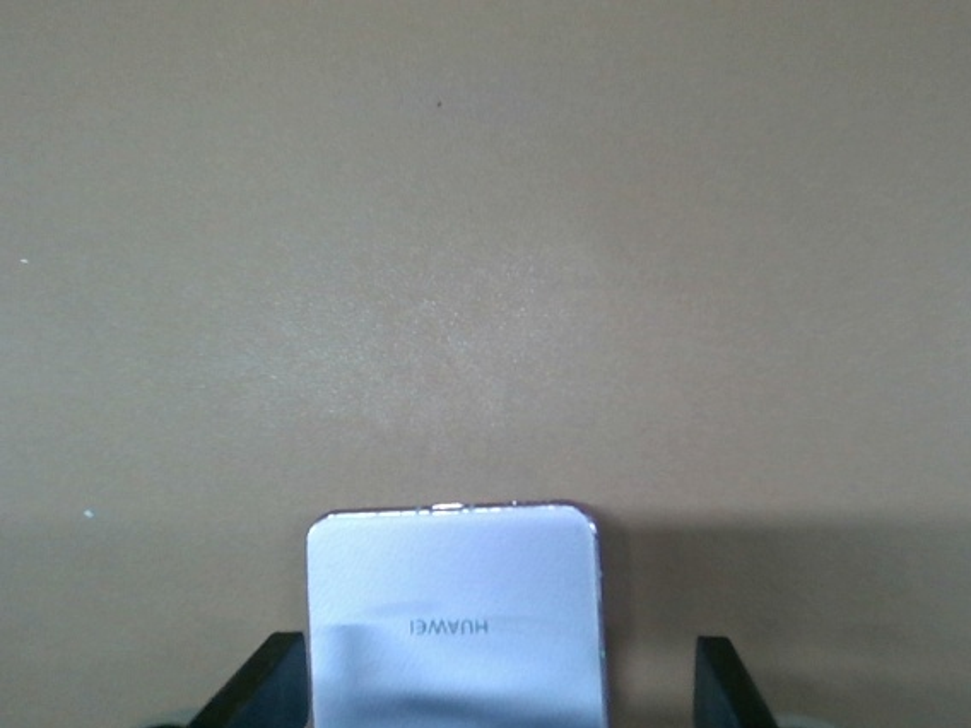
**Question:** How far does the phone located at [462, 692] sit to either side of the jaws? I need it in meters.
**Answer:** 0.012 m left, approximately.

